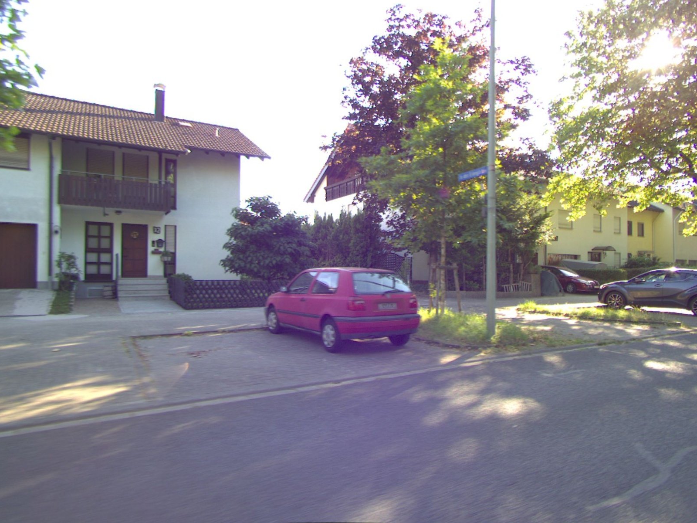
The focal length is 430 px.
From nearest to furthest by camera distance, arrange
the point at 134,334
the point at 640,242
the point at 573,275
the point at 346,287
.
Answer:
1. the point at 346,287
2. the point at 134,334
3. the point at 573,275
4. the point at 640,242

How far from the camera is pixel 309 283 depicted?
8.13m

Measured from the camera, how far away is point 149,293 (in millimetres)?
15247

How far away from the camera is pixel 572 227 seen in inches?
1272

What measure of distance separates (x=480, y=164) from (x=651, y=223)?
134 feet

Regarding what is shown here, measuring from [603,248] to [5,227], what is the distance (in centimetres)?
3772

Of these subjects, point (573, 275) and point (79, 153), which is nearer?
point (79, 153)

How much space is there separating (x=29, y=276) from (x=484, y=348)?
15.0m

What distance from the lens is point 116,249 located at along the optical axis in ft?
54.5

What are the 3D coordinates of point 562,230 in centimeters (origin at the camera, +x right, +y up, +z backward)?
(1552, 216, -3165)

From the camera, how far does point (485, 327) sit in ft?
26.9

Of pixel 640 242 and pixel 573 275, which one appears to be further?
pixel 640 242

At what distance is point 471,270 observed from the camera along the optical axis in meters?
21.6

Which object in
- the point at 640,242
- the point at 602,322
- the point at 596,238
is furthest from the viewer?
the point at 640,242

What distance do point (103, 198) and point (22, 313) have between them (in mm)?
5369

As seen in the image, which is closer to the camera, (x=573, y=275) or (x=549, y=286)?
(x=549, y=286)

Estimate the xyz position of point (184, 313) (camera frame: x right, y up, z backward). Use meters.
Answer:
(-4.39, -1.35, -11.39)

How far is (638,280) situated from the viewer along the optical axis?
631 inches

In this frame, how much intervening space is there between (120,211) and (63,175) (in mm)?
2502

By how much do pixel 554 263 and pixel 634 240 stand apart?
17.6 meters

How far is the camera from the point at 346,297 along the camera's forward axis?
7086mm

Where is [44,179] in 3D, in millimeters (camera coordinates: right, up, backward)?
(-10382, 2673, -14349)

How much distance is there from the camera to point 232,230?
15391 millimetres
